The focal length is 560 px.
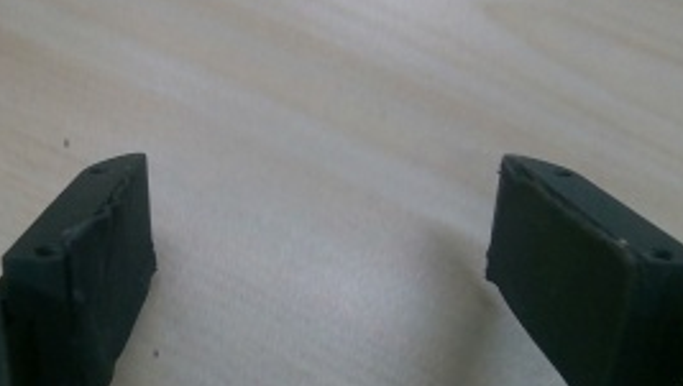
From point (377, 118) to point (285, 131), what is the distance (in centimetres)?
2.4

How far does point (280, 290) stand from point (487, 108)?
0.232 feet

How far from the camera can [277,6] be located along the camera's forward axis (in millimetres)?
153

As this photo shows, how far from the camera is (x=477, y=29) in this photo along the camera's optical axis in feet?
0.514

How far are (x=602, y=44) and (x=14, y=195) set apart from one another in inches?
6.26

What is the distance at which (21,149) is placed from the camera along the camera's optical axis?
0.410 ft

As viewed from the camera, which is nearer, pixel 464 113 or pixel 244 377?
pixel 244 377

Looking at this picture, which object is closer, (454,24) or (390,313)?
(390,313)

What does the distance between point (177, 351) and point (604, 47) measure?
0.450ft

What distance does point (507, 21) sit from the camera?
15.9 cm

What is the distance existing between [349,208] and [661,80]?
9.5 centimetres

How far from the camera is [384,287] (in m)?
0.128

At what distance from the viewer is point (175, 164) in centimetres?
12.9

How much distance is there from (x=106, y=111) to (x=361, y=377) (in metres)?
0.086

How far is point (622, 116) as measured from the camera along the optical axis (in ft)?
0.499

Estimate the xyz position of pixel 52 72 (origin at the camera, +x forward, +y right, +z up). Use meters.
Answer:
(0.133, -0.074, 0.031)

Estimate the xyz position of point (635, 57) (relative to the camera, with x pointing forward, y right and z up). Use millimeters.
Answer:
(161, 80, 38)

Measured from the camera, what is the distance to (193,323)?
11.7 cm

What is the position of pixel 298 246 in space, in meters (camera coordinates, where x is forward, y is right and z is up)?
(0.127, -0.010, -0.012)

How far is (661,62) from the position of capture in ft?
0.530
